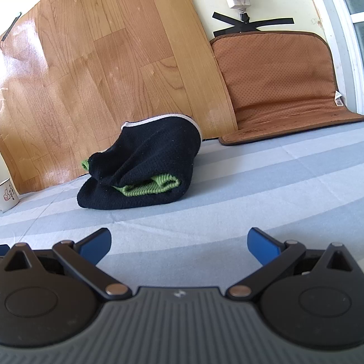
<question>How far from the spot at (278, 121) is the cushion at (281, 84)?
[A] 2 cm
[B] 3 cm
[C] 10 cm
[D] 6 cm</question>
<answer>C</answer>
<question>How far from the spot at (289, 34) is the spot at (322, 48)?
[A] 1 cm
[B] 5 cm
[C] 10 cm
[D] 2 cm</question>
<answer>C</answer>
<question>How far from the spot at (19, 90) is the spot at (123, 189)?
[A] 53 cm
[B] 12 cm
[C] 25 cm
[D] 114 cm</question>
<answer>A</answer>
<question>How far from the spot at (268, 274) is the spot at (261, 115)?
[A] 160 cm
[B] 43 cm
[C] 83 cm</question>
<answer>B</answer>
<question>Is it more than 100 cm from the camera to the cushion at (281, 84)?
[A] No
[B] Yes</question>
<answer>A</answer>
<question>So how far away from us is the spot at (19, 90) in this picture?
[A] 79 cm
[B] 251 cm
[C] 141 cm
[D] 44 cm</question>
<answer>D</answer>
